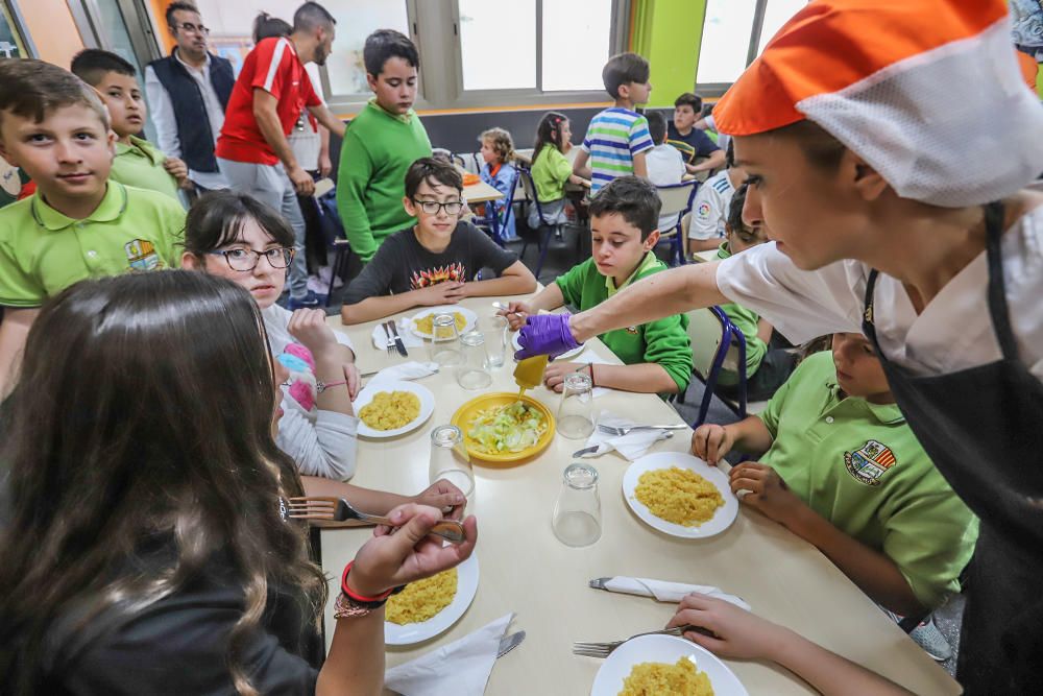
Estimate how far from the lens the eyeglasses located at (255, 258) is. I need it in inches.
Answer: Approx. 42.9 inches
Say which is more distant from the camera: the plate of yellow rice located at (680, 495) or the folded napkin located at (668, 590).
Answer: The plate of yellow rice
How far back from the lens is the white plate located at (697, 468)? I need it in inches.
Answer: Approx. 34.1 inches
Longest visible extent of the white plate located at (697, 468)? I need it in inches.
Answer: Approx. 6.8 inches
Tell me how long the eyeglasses located at (255, 258) is, end to end. I need it in inches.
Answer: Approx. 6.4 inches
Sanity check: how long is the plate of yellow rice located at (680, 495) really? I need it in inches.
Answer: Approx. 6.8 inches
I need the length of the folded napkin located at (668, 590). I need it in inches.
Answer: Approx. 7.0 inches
